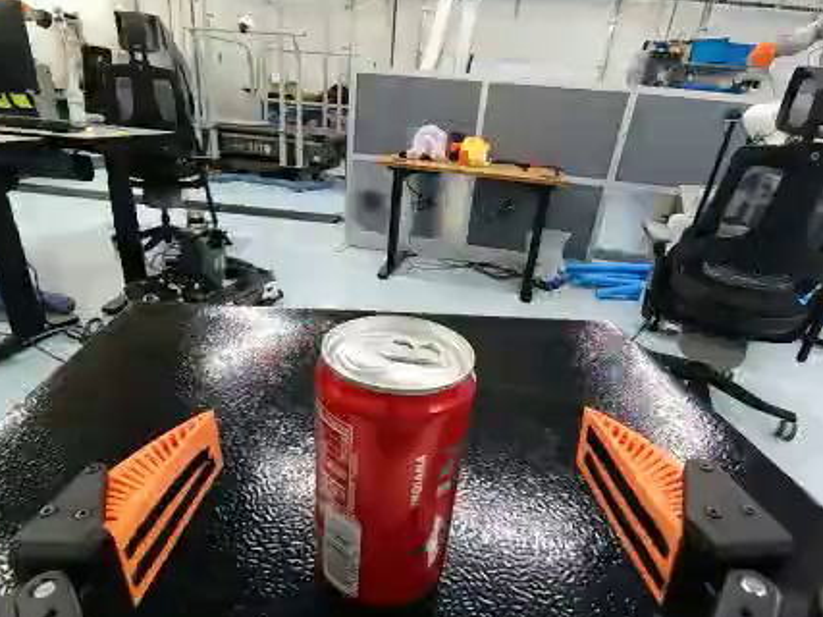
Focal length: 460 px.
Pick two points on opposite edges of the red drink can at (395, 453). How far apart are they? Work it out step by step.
True size ≈ 11.7 cm
Opposite edges: (395, 317), (395, 604)
Size in the image = 604 - 317 = 287 px
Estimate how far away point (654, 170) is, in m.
2.71
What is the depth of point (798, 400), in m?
1.93
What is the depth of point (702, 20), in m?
6.00
